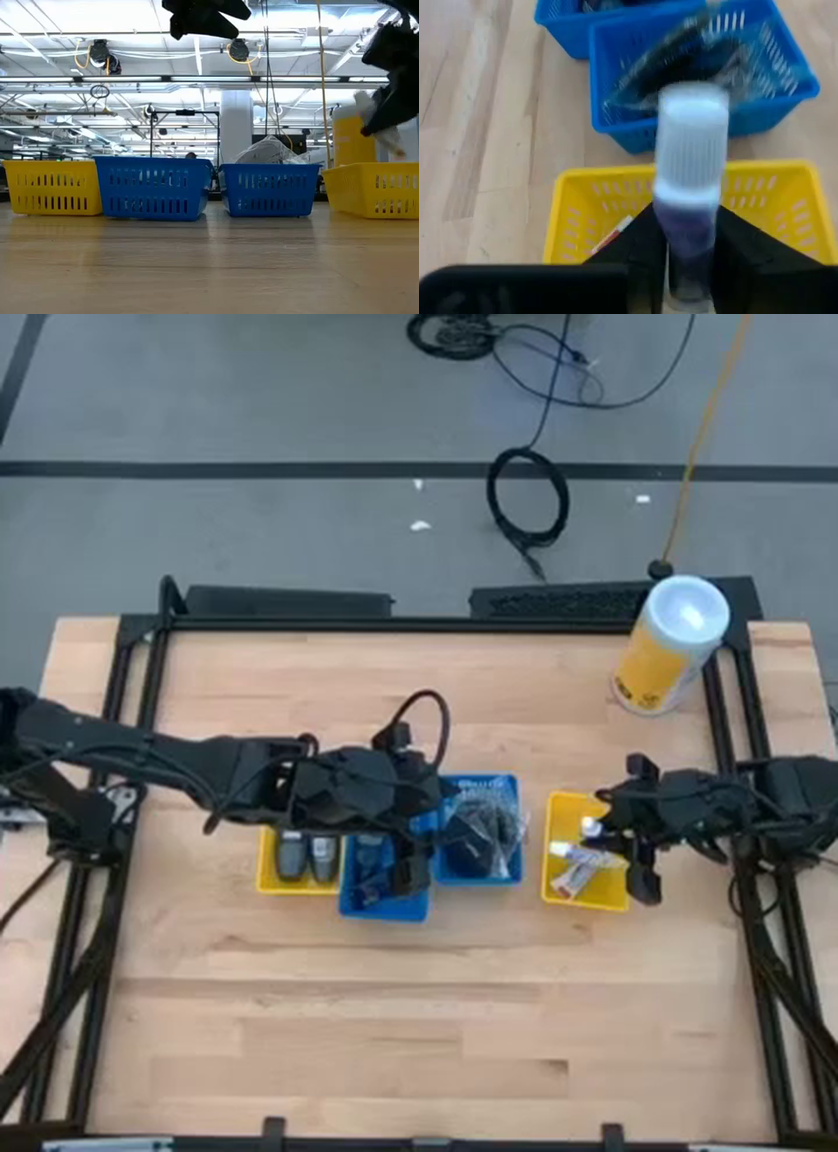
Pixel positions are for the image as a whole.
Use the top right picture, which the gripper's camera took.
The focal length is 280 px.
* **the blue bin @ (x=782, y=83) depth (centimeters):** 19.1
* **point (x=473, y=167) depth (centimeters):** 26.3
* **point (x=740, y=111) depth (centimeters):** 18.0
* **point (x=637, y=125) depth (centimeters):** 18.5
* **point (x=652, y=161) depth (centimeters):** 23.4
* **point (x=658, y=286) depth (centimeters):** 6.8
